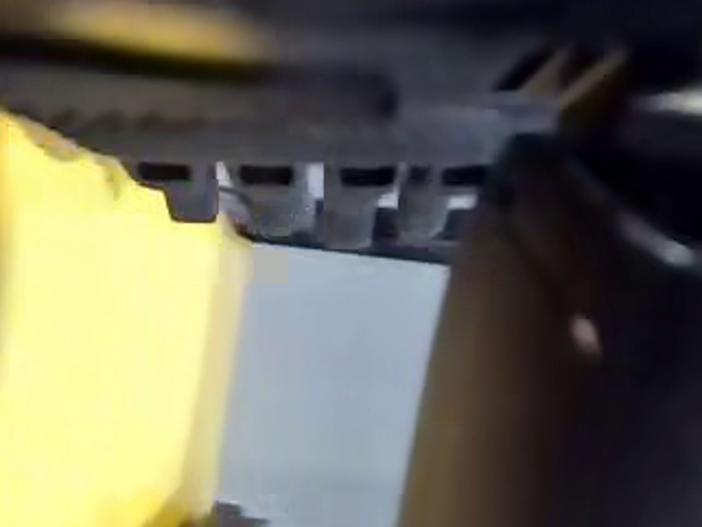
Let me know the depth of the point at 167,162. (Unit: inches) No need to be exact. Approximately 3 inches
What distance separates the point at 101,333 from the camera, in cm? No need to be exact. Approximately 18 centimeters
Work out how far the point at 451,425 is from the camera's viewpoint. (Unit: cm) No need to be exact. Approximately 6 centimeters
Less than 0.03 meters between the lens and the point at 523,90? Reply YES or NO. NO
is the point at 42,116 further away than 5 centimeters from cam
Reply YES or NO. YES
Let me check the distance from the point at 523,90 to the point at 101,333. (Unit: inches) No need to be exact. Approximately 6 inches
